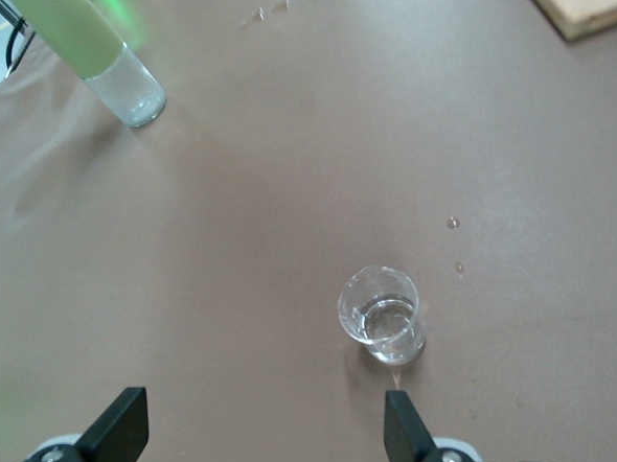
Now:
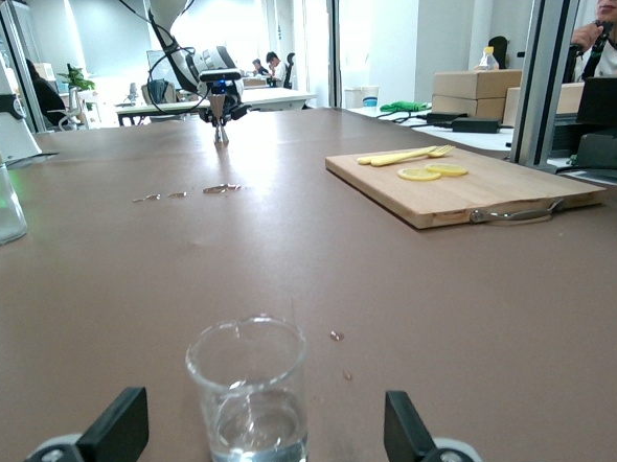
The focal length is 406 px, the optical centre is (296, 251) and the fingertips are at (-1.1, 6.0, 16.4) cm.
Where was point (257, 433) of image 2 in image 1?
[390, 324]
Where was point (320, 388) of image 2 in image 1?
[436, 279]
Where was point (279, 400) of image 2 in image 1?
[402, 303]
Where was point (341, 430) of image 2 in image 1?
[450, 319]
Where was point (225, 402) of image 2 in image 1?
[366, 311]
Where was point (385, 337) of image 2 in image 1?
[498, 221]
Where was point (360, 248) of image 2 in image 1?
[488, 86]
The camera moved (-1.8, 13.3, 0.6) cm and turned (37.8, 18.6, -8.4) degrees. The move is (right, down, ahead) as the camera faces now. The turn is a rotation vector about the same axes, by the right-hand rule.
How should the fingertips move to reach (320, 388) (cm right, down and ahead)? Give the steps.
In image 1: (436, 279)
Lens distortion: small
Without the rotation = (436, 279) rotated by (-37.8, -18.6, 8.4) degrees = (286, 619)
Parallax in y = 619 - 388 = 231 px
Pixels from centre = 619 - 251 = 368 px
Depth = (focal length · move down - pixels from centre · move ahead) / parallax = (406 · 13.3 - 368 · 0.6) / 231 = (5399.8 - 220.8) / 231 = 5179 / 231 = 22.4 cm
Right of the camera = (x - centre x) · depth / focal length = (320 - 296) · 22.4 / 406 = 1.3 cm
Down from the camera = (y - centre y) · depth / focal length = (388 - 251) · 22.4 / 406 = 7.6 cm
From the fingertips = (right, down, depth) - fingertips = (1.3, 7.6, 22.4) - (-1.1, 6.0, 16.4) = (2.4, 1.6, 6.0) cm
Between the fingers? no
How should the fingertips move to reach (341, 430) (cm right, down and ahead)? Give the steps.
In image 1: (450, 319)
Lens distortion: small
Without the rotation = (450, 319) rotated by (-37.8, -18.6, 8.4) degrees = (302, 693)
Parallax in y = 693 - 430 = 263 px
Pixels from centre = 693 - 251 = 442 px
Depth = (focal length · move down - pixels from centre · move ahead) / parallax = (406 · 13.3 - 442 · 0.6) / 263 = (5399.8 - 265.2) / 263 = 5134.6 / 263 = 19.5 cm
Right of the camera = (x - centre x) · depth / focal length = (341 - 296) · 19.5 / 406 = 2.2 cm
Down from the camera = (y - centre y) · depth / focal length = (430 - 251) · 19.5 / 406 = 8.6 cm
From the fingertips = (right, down, depth) - fingertips = (2.2, 8.6, 19.5) - (-1.1, 6.0, 16.4) = (3.3, 2.6, 3.1) cm
Between the fingers? no
